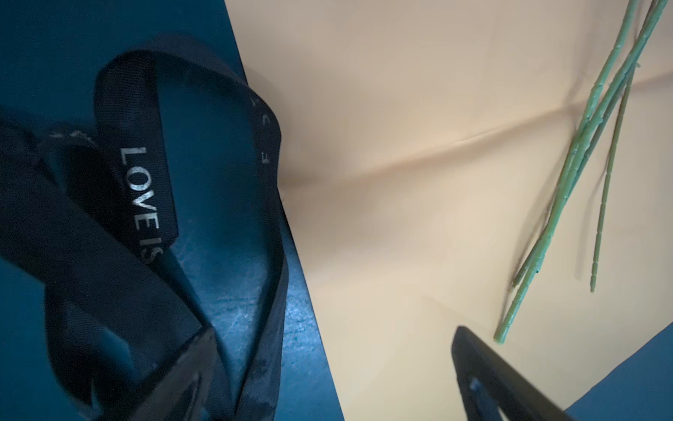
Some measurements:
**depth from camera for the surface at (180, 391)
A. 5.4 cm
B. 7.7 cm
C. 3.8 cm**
B

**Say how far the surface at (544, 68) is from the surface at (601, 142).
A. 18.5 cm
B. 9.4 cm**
B

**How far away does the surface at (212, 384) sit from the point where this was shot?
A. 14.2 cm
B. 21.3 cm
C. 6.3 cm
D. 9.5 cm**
A

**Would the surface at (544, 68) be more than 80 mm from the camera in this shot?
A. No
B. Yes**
B

